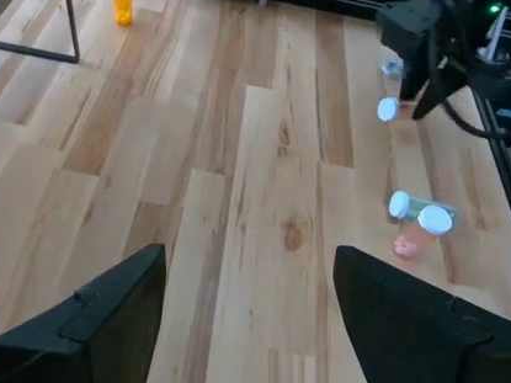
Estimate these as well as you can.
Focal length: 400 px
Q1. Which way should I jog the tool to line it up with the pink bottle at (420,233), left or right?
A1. right

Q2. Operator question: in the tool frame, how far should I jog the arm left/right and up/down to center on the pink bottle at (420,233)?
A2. 16.8cm to the right; 9.8cm down

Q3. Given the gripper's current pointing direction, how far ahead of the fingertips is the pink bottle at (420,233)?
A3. 22.8cm

